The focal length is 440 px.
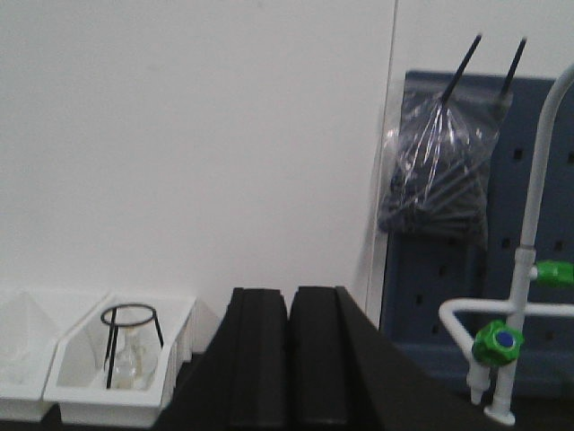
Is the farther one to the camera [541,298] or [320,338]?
[541,298]

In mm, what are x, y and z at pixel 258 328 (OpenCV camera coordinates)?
(-6, 27, 96)

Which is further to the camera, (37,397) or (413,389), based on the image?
(37,397)

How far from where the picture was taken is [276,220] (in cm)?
79.5

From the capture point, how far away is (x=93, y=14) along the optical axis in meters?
0.733

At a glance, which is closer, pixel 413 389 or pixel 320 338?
pixel 413 389

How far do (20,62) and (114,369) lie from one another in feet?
1.712

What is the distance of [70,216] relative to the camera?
0.790 meters

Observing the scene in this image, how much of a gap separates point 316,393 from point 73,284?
0.840 metres

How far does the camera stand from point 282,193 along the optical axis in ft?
2.582

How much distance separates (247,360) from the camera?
0.085 meters

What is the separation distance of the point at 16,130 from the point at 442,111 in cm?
71.5

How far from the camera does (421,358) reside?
76.8 centimetres

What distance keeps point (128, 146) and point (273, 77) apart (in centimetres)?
27.5

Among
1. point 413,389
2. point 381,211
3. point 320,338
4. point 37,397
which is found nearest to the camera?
point 413,389

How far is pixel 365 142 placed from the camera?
774mm

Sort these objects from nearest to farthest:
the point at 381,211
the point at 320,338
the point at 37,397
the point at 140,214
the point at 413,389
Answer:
the point at 413,389 < the point at 320,338 < the point at 37,397 < the point at 381,211 < the point at 140,214

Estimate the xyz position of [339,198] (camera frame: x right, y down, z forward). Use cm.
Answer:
(9.3, -0.6, 79.0)

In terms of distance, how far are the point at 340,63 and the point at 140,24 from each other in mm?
336

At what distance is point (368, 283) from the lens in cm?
81.2

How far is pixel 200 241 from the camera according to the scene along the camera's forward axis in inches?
31.52

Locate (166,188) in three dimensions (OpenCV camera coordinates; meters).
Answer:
(-0.212, -0.025, 0.783)

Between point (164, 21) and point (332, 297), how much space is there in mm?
734
